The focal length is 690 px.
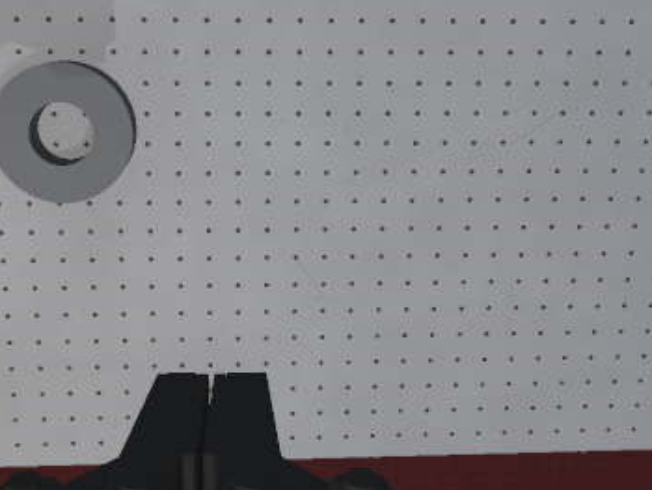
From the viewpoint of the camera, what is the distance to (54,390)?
388 millimetres

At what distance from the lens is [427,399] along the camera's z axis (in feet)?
1.400

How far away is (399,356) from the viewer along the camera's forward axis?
0.415m

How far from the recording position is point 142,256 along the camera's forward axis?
373 mm

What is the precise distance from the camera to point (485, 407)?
43.4 centimetres

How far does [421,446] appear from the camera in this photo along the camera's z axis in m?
0.436

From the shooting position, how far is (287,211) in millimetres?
379
